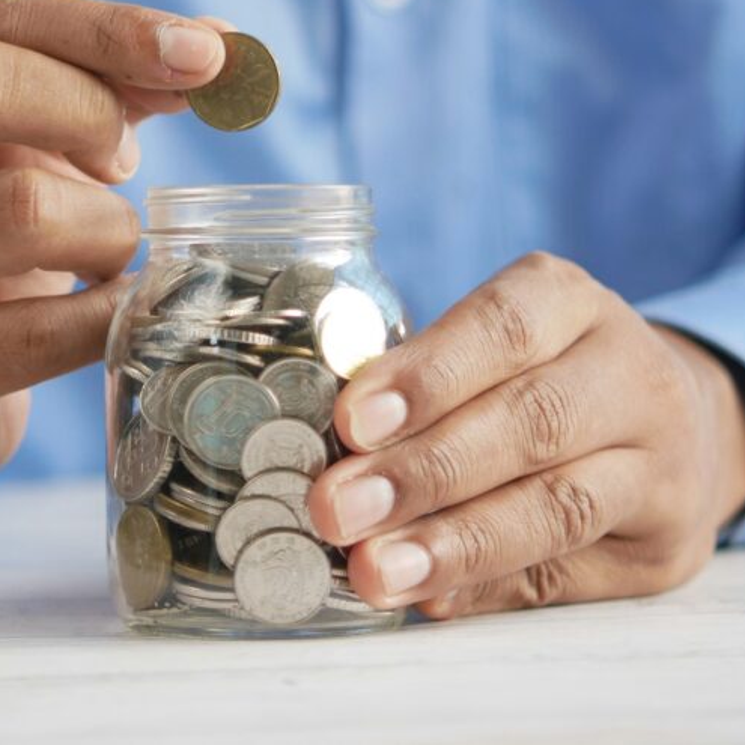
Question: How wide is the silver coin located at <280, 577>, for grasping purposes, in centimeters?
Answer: roughly 2.3 centimeters

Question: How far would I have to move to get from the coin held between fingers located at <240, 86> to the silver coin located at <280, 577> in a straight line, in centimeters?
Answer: Close to 12.6 centimeters.

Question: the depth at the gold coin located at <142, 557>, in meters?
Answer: Somewhere near 0.550 meters.

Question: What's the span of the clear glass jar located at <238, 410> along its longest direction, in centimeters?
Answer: Maybe 11.0 centimeters.

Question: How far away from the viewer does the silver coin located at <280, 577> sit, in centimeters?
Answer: The camera is 53.4 centimeters from the silver coin located at <280, 577>.

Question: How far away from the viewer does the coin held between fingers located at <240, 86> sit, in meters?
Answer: Around 0.572 meters.

